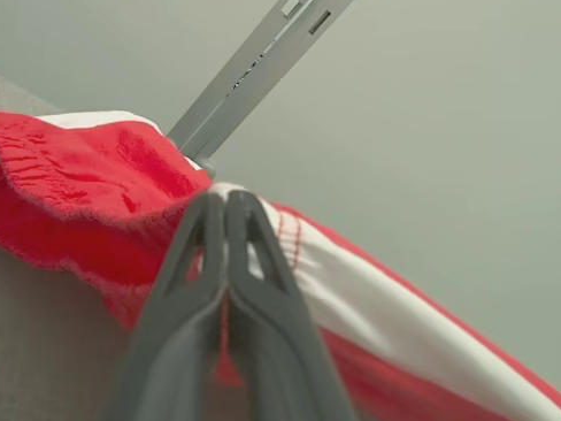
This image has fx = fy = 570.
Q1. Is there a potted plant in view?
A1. No, there isn't one.

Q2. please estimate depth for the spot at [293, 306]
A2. Roughly 0.078 m.

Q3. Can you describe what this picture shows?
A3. A dark two-fingered gripper is at a piece of red and white fabric, with a plain pale wall and a slotted metal strip behind it.

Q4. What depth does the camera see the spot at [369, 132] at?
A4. Roughly 0.831 m.

